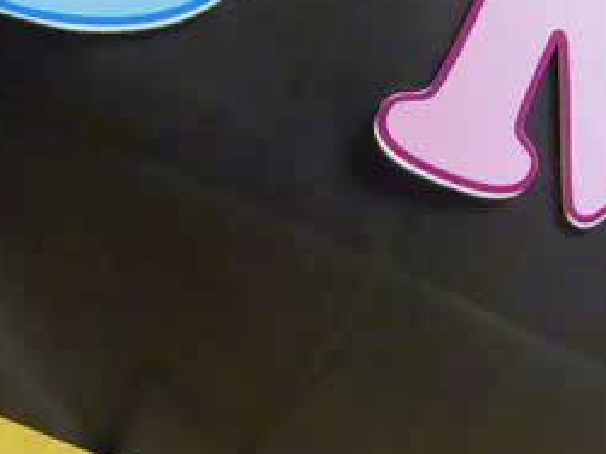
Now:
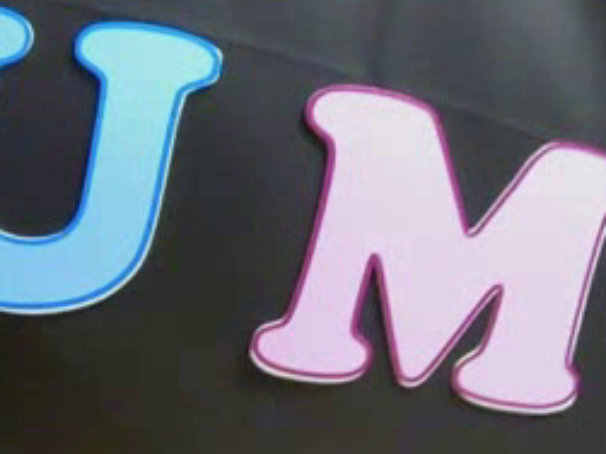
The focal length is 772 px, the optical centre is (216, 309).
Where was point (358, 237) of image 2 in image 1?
[539, 8]
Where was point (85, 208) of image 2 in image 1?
out of view
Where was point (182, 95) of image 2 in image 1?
out of view
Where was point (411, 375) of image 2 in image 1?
[584, 211]
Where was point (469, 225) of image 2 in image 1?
out of view
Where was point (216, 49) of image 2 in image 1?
out of view
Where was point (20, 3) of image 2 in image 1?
out of view
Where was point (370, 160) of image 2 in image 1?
out of view
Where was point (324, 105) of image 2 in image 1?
out of view
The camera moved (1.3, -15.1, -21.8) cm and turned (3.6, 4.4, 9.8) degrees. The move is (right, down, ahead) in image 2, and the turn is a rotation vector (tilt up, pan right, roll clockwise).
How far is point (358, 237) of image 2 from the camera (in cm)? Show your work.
In image 1: (539, 8)
Lens distortion: too large to triangulate
Depth by eye: about 69.9 cm
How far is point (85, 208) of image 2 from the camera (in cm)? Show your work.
In image 1: out of view, so can't triangulate
Depth by eye: about 67.2 cm
